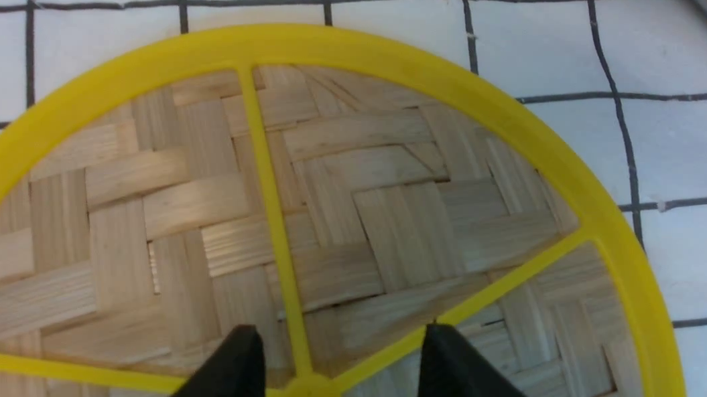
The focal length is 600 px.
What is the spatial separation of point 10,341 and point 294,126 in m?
0.093

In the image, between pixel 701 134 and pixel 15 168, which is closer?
pixel 15 168

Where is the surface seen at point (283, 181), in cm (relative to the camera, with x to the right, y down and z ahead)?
(-1.9, -0.5, 16.5)

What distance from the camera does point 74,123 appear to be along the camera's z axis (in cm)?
17.2

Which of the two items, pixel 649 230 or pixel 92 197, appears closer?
pixel 92 197

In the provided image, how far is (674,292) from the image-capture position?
0.650ft

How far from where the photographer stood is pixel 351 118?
0.586 ft

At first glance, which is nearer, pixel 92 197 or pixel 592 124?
pixel 92 197

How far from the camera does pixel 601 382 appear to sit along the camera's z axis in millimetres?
170

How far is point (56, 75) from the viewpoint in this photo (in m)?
0.189

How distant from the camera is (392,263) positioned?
160 mm

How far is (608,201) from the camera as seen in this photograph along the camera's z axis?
18.9 centimetres

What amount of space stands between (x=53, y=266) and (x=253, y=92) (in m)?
0.073

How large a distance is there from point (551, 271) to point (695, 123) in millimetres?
88

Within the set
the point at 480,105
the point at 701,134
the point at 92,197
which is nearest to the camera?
the point at 92,197

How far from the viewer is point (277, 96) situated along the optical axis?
0.586ft

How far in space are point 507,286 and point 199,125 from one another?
97mm

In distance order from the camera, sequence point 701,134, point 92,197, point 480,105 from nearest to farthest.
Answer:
point 92,197, point 480,105, point 701,134

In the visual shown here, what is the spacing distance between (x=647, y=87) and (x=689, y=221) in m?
0.049

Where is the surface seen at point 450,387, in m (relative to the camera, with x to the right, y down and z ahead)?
(0.015, 0.030, 0.095)

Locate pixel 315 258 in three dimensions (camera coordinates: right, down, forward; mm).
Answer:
(-10, 16, 156)

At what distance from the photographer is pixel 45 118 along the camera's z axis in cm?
17.2
